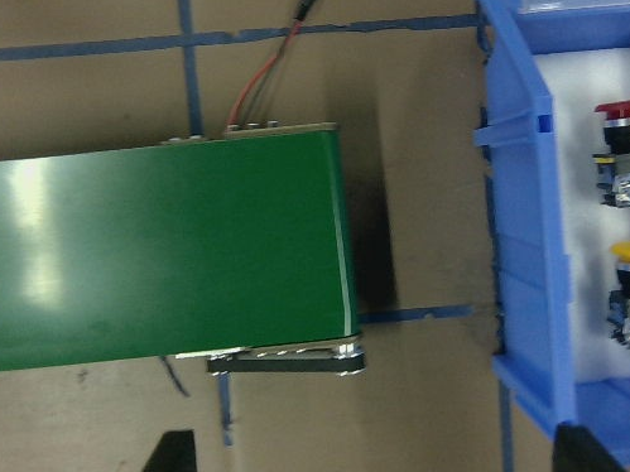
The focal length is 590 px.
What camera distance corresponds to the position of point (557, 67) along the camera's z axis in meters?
0.447

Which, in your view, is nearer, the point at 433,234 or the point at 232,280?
the point at 232,280

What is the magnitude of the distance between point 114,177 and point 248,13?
0.172 metres

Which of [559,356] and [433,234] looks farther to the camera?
[433,234]

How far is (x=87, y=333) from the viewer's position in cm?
42.3

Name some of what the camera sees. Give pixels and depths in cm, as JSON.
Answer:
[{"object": "red button", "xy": [623, 140], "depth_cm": 42.7}]

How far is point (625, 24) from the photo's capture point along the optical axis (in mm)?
420

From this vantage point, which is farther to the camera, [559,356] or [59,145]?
[59,145]

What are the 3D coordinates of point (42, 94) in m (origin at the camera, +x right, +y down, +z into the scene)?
(-0.219, -0.114, 0.475)

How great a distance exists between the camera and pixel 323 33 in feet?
1.547

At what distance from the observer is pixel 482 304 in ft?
1.620

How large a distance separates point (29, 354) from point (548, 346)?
356 millimetres

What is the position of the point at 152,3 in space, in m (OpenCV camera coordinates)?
(-0.130, -0.186, 0.469)

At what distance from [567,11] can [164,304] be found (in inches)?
13.83

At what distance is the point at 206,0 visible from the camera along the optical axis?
46.8 cm

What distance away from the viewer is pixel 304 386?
501 mm

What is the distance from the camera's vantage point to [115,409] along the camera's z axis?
19.77 inches

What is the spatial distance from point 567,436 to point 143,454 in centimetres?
44.6
